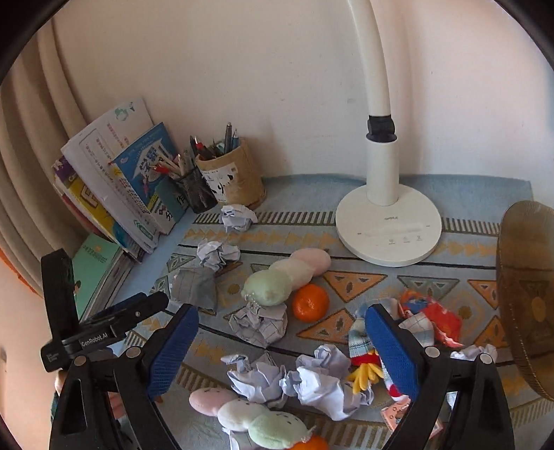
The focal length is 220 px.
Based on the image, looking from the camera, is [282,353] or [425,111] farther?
[425,111]

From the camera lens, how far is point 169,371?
0.065m

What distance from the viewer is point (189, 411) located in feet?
0.551

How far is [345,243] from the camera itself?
26.4 centimetres

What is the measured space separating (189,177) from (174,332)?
1.216ft

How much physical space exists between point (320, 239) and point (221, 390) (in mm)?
227

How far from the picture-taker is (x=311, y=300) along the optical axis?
0.207 metres

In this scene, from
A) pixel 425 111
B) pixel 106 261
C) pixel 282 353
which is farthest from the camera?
pixel 106 261

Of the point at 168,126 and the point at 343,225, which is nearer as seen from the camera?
the point at 343,225

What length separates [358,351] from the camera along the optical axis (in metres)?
0.143

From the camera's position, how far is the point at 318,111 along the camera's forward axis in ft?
0.987

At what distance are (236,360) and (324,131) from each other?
338mm

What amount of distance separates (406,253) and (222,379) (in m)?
0.258

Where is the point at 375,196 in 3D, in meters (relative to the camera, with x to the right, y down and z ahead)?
(0.137, -0.042, 0.280)

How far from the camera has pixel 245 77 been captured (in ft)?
0.949

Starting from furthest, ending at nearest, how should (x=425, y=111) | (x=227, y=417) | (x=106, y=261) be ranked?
(x=106, y=261), (x=425, y=111), (x=227, y=417)

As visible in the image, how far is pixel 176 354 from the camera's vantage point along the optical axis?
75 mm

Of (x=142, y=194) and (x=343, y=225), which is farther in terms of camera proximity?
(x=142, y=194)

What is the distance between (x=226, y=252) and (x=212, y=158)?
0.162m

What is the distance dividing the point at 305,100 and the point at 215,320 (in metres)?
0.342

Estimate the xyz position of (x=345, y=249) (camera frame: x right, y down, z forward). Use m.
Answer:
(0.088, 0.031, 0.268)

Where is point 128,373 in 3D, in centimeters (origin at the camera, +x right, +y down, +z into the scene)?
(-5.3, 5.0, 4.8)

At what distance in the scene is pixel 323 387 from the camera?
0.127 meters
